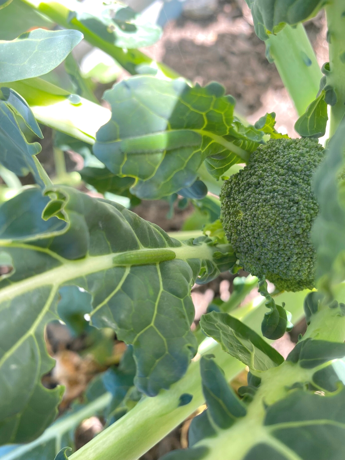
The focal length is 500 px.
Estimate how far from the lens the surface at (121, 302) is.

19.5 cm

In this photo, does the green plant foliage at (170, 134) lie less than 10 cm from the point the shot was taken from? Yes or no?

no

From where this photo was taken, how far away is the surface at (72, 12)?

28.4 cm

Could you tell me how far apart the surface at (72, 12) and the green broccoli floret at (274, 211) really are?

16.7 cm

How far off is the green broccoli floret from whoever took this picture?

21.6 cm

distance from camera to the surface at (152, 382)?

19.9 cm

